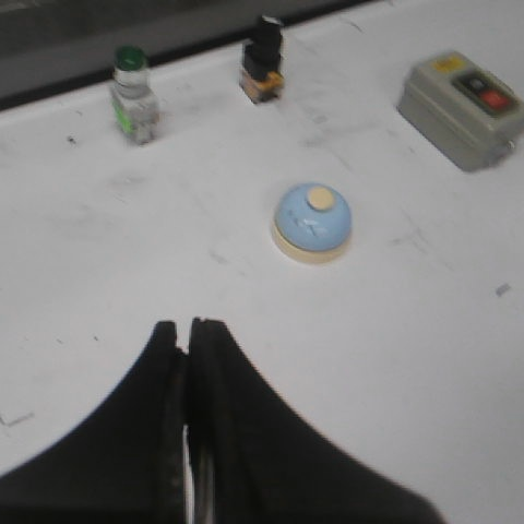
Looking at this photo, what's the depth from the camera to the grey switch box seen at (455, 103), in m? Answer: Approximately 0.461 m.
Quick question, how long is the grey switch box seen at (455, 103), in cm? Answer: Approximately 11.3 cm.
